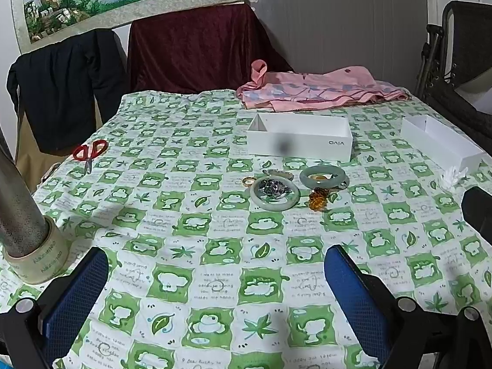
Is the width of the jewelry near (280, 189) above 0.029 metres? (Y/N)
Y
Which has the larger depth value, the jewelry near (280, 189) or the pink floral cloth?
the pink floral cloth
Work out how far the white box near (287, 134) is from the camera's viewpoint. Measure in m.
0.436 metres
